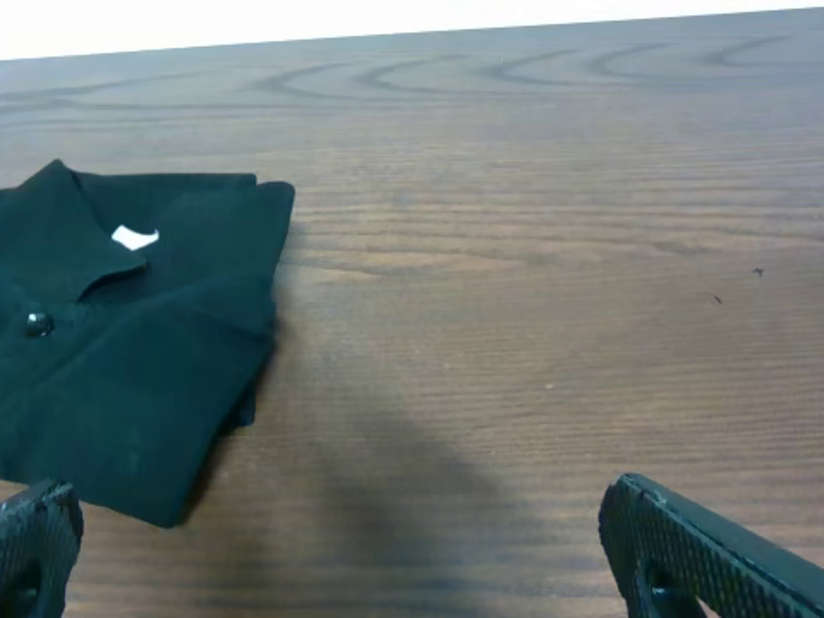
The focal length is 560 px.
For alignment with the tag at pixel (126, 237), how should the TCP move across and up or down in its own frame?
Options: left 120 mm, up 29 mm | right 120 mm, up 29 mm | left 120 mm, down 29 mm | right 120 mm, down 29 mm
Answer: left 120 mm, down 29 mm
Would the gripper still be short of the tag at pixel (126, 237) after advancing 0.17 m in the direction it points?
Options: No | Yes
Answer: Yes
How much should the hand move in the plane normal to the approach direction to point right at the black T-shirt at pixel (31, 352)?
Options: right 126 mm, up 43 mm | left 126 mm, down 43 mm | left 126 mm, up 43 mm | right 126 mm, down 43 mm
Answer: left 126 mm, down 43 mm
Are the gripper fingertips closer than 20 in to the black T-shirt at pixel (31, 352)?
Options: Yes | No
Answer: Yes
